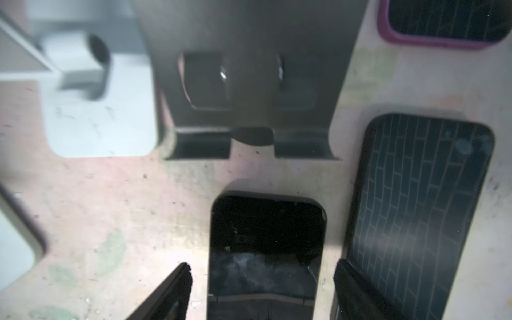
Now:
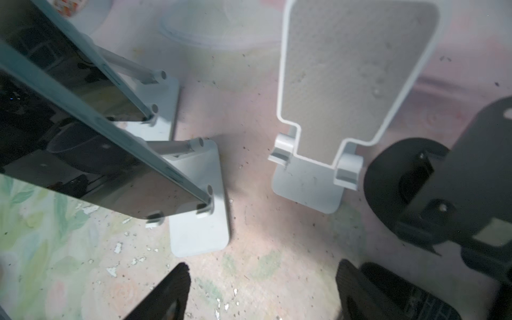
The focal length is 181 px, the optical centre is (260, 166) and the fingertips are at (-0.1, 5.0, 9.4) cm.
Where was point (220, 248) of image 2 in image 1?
[31, 268]
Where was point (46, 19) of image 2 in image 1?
out of view
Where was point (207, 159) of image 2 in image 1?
out of view
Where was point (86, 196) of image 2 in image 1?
out of view
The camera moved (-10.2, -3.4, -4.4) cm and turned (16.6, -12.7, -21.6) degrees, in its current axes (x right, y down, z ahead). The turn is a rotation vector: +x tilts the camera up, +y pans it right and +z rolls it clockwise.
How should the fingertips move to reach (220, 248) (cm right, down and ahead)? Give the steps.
Match in image 1: (31, 268)
Lens distortion: small
With the camera's turn undone = (31, 268) rotated by (-16.6, 12.7, 21.6) degrees = (68, 230)
Disparity in x = 68 - 220 = -152 px
Pixels from centre = 68 - 260 = -192 px
Depth = (focal length · move right - pixels from centre · move ahead) / disparity = (181 · (-10.2) - (-192) · (-4.4)) / (-152) = (-1846.2 - 844.8) / (-152) = -2691 / (-152) = 17.7 cm
Right of the camera ≈ -3.9 cm
Down from the camera ≈ 7.5 cm
Offset = (right, down, depth) - fingertips = (-3.9, 7.5, 17.7) - (-0.1, 5.0, 9.4) = (-3.8, 2.5, 8.3) cm
Is that point where the fingertips would close? no
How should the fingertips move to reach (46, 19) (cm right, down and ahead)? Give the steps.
Match in image 1: out of view, so can't triangulate
Depth by eye ≈ 10.8 cm
Right of the camera ≈ -12.8 cm
Down from the camera ≈ -8.3 cm
Offset = (right, down, depth) - fingertips = (-12.8, -8.3, 10.8) - (-0.1, 5.0, 9.4) = (-12.7, -13.3, 1.4) cm
Is that point where the fingertips would close? no
